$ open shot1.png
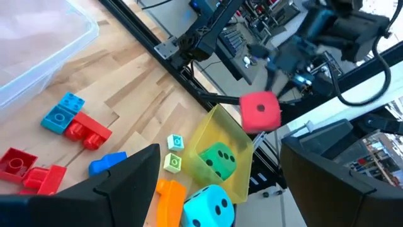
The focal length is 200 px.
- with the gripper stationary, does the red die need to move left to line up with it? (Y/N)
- Y
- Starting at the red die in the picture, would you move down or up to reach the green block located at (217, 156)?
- down
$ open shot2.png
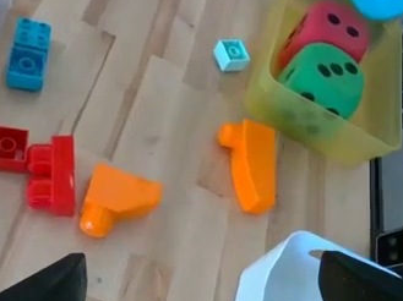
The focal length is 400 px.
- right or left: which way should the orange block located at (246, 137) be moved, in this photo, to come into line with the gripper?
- left
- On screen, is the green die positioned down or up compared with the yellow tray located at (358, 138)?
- up
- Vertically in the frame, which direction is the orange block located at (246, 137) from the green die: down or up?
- down
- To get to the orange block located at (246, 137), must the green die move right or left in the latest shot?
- left
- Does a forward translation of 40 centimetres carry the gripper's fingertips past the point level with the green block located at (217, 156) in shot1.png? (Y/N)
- Y
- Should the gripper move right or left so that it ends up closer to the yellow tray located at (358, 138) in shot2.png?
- right
